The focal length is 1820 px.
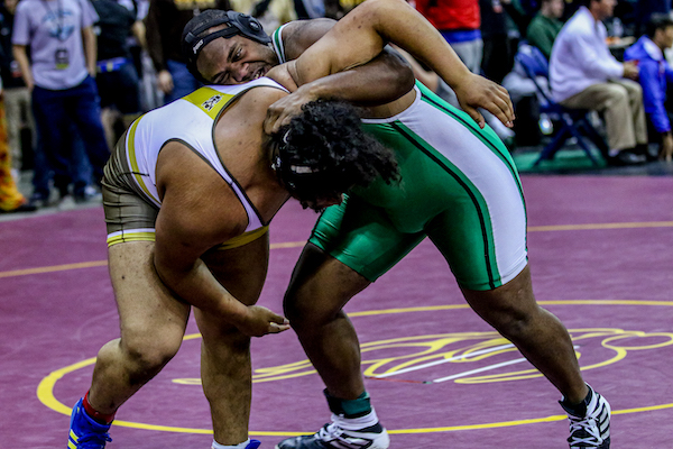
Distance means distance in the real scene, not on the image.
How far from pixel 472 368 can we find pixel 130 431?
59.9 inches

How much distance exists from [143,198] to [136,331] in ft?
1.41

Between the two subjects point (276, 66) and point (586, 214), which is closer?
point (276, 66)

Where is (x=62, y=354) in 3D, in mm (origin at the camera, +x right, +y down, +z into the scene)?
(-1203, 568, 7968)

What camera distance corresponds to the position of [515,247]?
5.36 meters

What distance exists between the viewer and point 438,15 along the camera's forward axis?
15682 millimetres

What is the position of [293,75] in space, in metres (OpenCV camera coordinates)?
(-0.12, -0.40, 4.91)

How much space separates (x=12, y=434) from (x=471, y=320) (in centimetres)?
282

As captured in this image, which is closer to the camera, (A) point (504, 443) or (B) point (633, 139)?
(A) point (504, 443)

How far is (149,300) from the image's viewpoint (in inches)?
194

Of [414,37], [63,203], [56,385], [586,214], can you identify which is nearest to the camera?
[414,37]

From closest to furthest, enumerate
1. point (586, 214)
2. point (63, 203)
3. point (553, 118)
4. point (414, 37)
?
point (414, 37)
point (586, 214)
point (63, 203)
point (553, 118)

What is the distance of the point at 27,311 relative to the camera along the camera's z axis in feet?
31.1

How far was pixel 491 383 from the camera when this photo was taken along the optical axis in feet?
22.0

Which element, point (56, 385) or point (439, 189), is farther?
point (56, 385)

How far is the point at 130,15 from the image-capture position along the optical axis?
17.4 m

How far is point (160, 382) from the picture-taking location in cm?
713

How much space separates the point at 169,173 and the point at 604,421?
164 cm

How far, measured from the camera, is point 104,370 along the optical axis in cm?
494

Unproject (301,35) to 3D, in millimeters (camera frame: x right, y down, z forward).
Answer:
(-103, -549, 5280)

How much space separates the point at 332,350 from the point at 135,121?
101cm

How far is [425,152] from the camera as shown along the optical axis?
16.9ft

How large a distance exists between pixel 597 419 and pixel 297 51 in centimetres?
141
